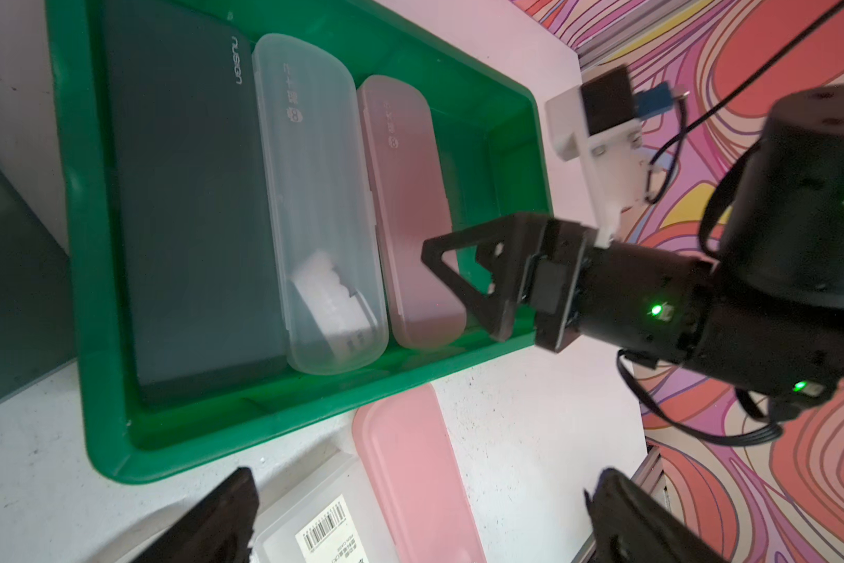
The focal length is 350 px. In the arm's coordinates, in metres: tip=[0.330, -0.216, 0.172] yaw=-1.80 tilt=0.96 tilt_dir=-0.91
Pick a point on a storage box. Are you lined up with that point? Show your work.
Storage box: at (246, 426)
Where the gripper would land if lowered straight down: (288, 440)
Error right in the image ≈ -0.018 m
Error up in the image ≈ 0.008 m
Image right, in the arm's axes = (cos(yaw), sin(yaw)) = (cos(-1.80), sin(-1.80)) = (-0.227, -0.974)
Image up, in the arm's axes = (-sin(yaw), cos(yaw)) = (0.974, -0.227)
Move = error right · image right + error up · image up = -0.018 · (-0.227, -0.974) + 0.008 · (0.974, -0.227) = (0.012, 0.016) m
Goal = tip + move = (0.330, -0.216) + (0.012, 0.016) = (0.342, -0.200) m
Length of the move = √(0.012² + 0.016²) = 0.02000 m
Lined up (within 0.02 m)? 0.02000 ≥ 0.02, so no
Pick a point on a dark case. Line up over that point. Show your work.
Dark case: at (181, 200)
Where the gripper would land if lowered straight down: (288, 440)
Error right in the image ≈ -0.051 m
Error up in the image ≈ 0.110 m
Image right, in the arm's axes = (cos(yaw), sin(yaw)) = (cos(-1.80), sin(-1.80)) = (-0.227, -0.974)
Image up, in the arm's axes = (-sin(yaw), cos(yaw)) = (0.974, -0.227)
Move = error right · image right + error up · image up = -0.051 · (-0.227, -0.974) + 0.110 · (0.974, -0.227) = (0.119, 0.025) m
Goal = tip + move = (0.330, -0.216) + (0.119, 0.025) = (0.449, -0.191) m
Length of the move = √(0.119² + 0.025²) = 0.122 m
Lined up to begin with (within 0.02 m)? 0.122 ≥ 0.02, so no
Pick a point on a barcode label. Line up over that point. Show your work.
Barcode label: at (322, 529)
Where the gripper would land if lowered straight down: (288, 440)
Error right in the image ≈ 0.041 m
Error up in the image ≈ -0.055 m
Image right, in the arm's axes = (cos(yaw), sin(yaw)) = (cos(-1.80), sin(-1.80)) = (-0.227, -0.974)
Image up, in the arm's axes = (-sin(yaw), cos(yaw)) = (0.974, -0.227)
Move = error right · image right + error up · image up = 0.041 · (-0.227, -0.974) + (-0.055) · (0.974, -0.227) = (-0.063, -0.027) m
Goal = tip + move = (0.330, -0.216) + (-0.063, -0.027) = (0.267, -0.243) m
Length of the move = √((-0.063)² + (-0.027)²) = 0.069 m
Lined up to begin with (within 0.02 m)? 0.069 ≥ 0.02, so no
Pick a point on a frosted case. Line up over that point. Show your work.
Frosted case: at (295, 491)
Where the gripper would land if lowered straight down: (288, 440)
Error right in the image ≈ 0.030 m
Error up in the image ≈ -0.038 m
Image right, in the arm's axes = (cos(yaw), sin(yaw)) = (cos(-1.80), sin(-1.80)) = (-0.227, -0.974)
Image up, in the arm's axes = (-sin(yaw), cos(yaw)) = (0.974, -0.227)
Move = error right · image right + error up · image up = 0.030 · (-0.227, -0.974) + (-0.038) · (0.974, -0.227) = (-0.044, -0.021) m
Goal = tip + move = (0.330, -0.216) + (-0.044, -0.021) = (0.286, -0.237) m
Length of the move = √((-0.044)² + (-0.021)²) = 0.049 m
Lined up to begin with (within 0.02 m)? 0.049 ≥ 0.02, so no
